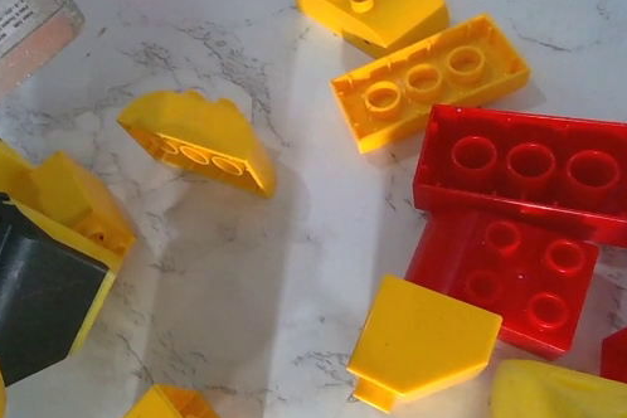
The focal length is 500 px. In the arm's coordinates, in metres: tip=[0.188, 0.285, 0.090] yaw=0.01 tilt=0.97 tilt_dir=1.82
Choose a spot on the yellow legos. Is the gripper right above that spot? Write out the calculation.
Yellow legos: pixel (200, 140)
Where the gripper would land: (327, 416)
Error right in the picture: about -0.033 m
Error up in the picture: about 0.091 m
Picture right, in the arm's axes = (cos(yaw), sin(yaw)) = (cos(0.01), sin(0.01)) = (1.000, 0.010)
Picture up, in the arm's axes = (-sin(yaw), cos(yaw)) = (-0.010, 1.000)
Move = error right * picture right + error up * picture up = -0.033 * (1.000, 0.010) + 0.091 * (-0.010, 1.000) = (-0.034, 0.091) m
Goal = tip + move = (0.188, 0.285) + (-0.034, 0.091) = (0.154, 0.376) m
Length of the move = sqrt((-0.034)^2 + 0.091^2) = 0.097 m
Lined up (within 0.02 m)? 0.097 >= 0.02, so no
